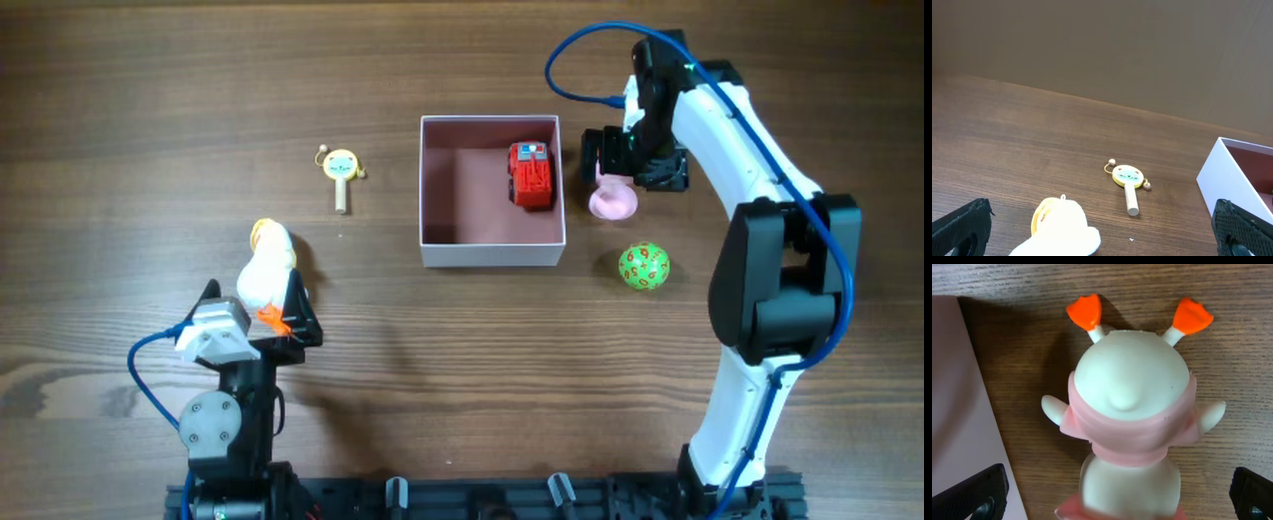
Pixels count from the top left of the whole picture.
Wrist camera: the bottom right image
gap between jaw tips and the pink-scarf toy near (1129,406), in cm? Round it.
4 cm
